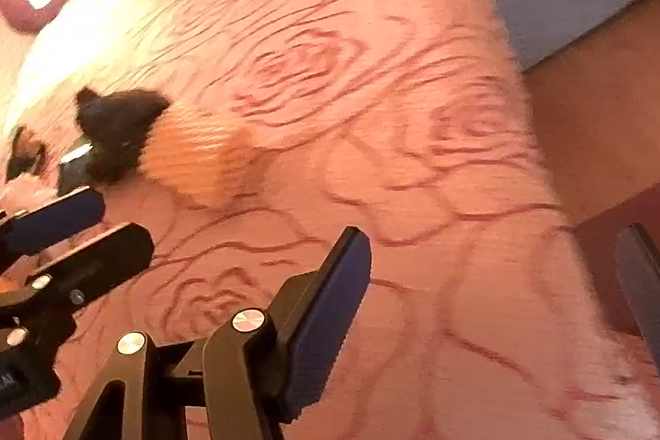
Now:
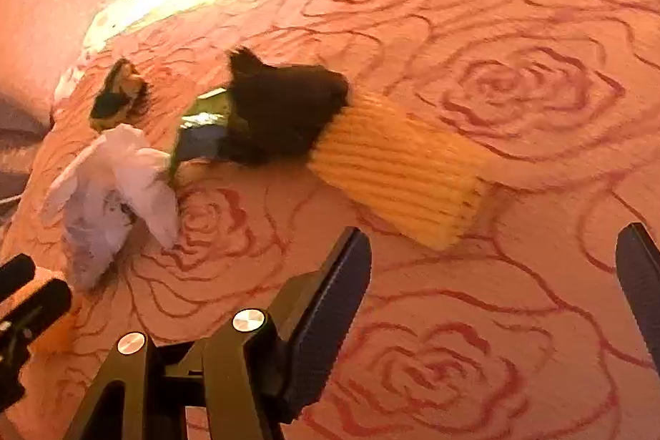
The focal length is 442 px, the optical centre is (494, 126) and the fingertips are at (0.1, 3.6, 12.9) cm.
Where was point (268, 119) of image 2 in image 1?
[109, 139]
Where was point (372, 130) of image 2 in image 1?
[172, 127]
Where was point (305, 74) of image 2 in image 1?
[128, 96]
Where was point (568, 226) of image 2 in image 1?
[311, 171]
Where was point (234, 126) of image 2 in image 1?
[93, 151]
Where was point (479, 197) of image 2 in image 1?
[248, 163]
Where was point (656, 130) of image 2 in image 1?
[389, 72]
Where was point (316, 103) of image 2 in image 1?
[140, 117]
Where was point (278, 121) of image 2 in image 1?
[116, 139]
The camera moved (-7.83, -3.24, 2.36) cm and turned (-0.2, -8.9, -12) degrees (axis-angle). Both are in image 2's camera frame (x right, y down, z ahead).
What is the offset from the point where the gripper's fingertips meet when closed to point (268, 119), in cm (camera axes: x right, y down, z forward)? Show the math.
Match in image 1: (109, 139)
Lens distortion: too large to triangulate
Estimated depth ≈ 18.0 cm
Right of the camera ≈ -10.1 cm
Down from the camera ≈ -0.3 cm
From the fingertips = (right, down, depth) - fingertips = (-10.1, -0.3, 18.0) - (0.1, 3.6, 12.9) = (-10.2, -3.9, 5.1) cm
Is that point where the fingertips would close? no
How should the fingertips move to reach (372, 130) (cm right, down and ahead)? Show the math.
Match in image 1: (172, 127)
Lens distortion: too large to triangulate
Estimated depth ≈ 17.8 cm
Right of the camera ≈ -5.1 cm
Down from the camera ≈ 0.2 cm
From the fingertips = (right, down, depth) - fingertips = (-5.1, 0.2, 17.8) - (0.1, 3.6, 12.9) = (-5.2, -3.4, 4.9) cm
Is that point where the fingertips would close? no
